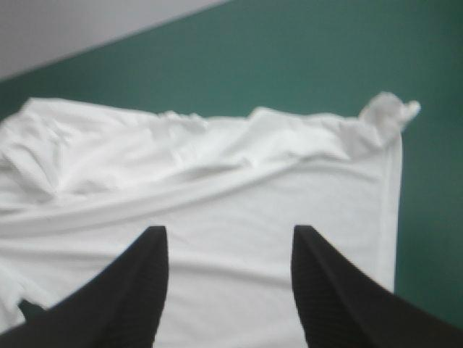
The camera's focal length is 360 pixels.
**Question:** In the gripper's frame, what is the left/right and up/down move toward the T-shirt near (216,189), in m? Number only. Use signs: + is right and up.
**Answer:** [-0.014, -0.133]

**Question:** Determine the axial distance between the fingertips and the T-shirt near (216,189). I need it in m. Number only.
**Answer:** 0.317

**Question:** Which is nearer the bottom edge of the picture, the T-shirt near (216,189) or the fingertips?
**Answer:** the fingertips

